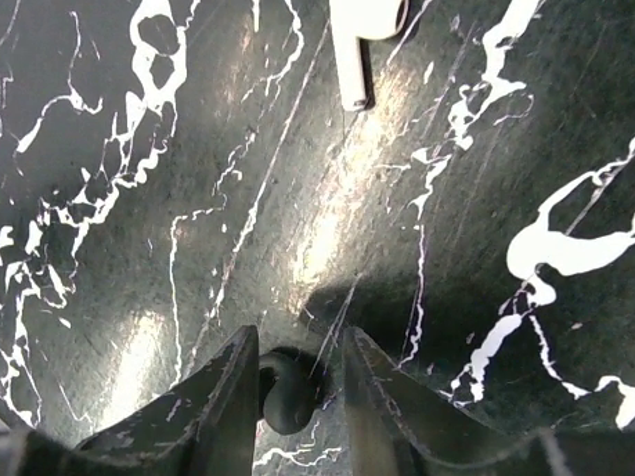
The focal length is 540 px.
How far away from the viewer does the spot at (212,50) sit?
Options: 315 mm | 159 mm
159 mm
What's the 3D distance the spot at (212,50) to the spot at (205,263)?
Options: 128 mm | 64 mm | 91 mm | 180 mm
64 mm
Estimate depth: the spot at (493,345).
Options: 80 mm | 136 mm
136 mm
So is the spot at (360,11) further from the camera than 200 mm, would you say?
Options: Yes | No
No
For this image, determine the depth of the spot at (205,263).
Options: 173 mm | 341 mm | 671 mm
173 mm
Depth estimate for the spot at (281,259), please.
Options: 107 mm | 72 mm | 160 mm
160 mm
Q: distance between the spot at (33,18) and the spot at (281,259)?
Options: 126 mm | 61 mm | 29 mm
126 mm
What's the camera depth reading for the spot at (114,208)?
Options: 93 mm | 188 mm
188 mm
